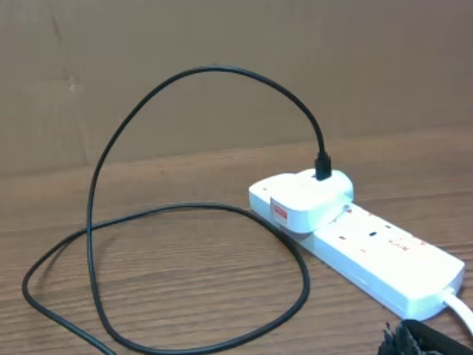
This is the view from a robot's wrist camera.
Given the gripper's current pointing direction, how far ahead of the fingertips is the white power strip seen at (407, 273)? 195 mm
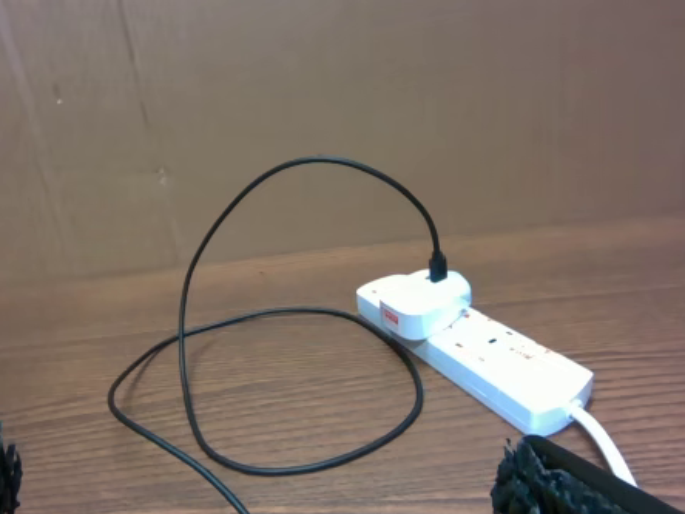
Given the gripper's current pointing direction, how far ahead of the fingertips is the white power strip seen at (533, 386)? 194 mm
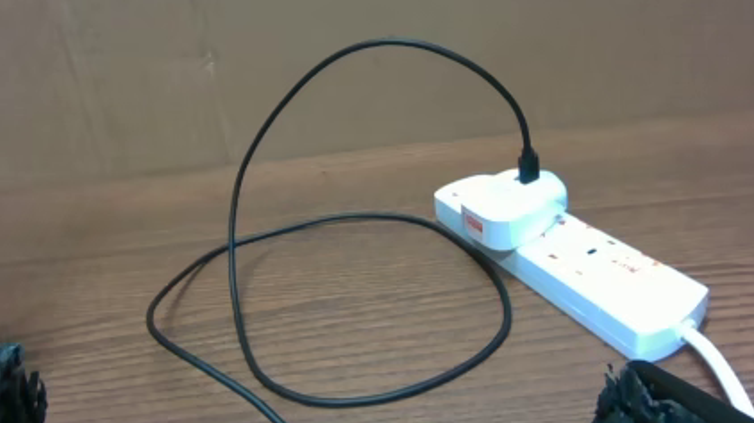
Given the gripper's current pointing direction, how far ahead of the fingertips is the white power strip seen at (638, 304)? 194 mm
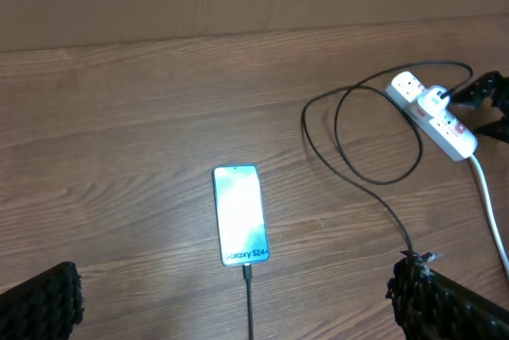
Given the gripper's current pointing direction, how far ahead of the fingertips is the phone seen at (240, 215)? 341 mm
